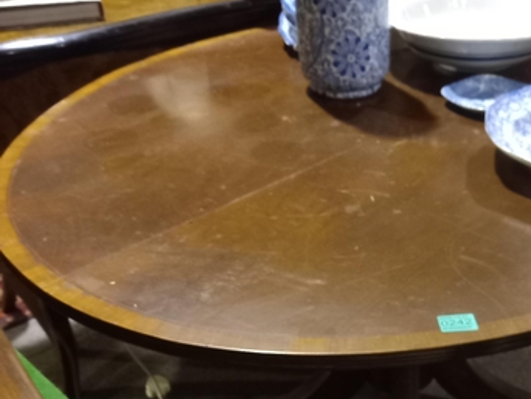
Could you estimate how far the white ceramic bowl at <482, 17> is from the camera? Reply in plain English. Maybe 2.3 meters.
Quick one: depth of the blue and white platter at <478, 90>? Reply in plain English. It's 2.1 meters away.
